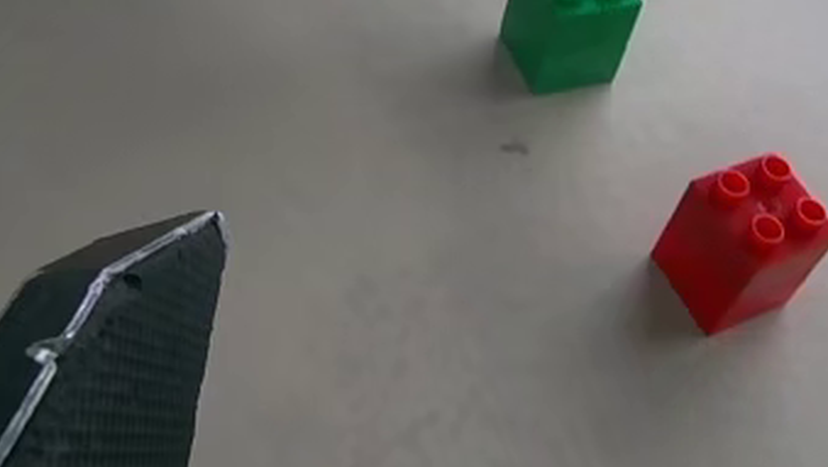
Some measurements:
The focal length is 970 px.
Query: In the camera view, does sliding the green cube near column 572, row 8 toward the small red studded plastic block near column 746, row 235 mean moving it left or right?
Result: right
Query: From the viewpoint of someone facing the lens, which side is the green cube near column 572, row 8 on when compared to the small red studded plastic block near column 746, row 235, left or right?
Result: right
